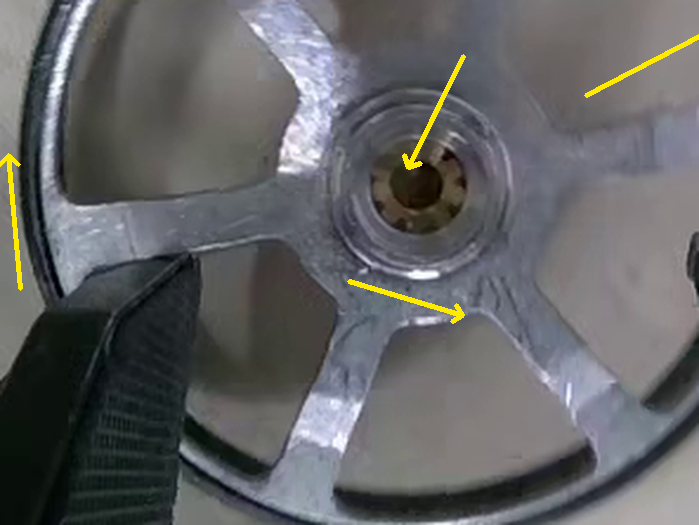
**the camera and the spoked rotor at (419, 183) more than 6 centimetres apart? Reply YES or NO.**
YES.

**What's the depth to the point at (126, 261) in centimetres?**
10.1 centimetres.

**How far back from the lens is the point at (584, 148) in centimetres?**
10.1 centimetres.

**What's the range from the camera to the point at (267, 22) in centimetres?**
9.8 centimetres.

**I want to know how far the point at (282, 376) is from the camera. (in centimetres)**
12.2 centimetres.

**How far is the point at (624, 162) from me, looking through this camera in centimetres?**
10.1 centimetres.

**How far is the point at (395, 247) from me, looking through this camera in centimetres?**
10.2 centimetres.

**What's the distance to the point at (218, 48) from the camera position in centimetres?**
11.6 centimetres.

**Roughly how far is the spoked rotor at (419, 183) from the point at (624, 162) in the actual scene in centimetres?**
2.3 centimetres.

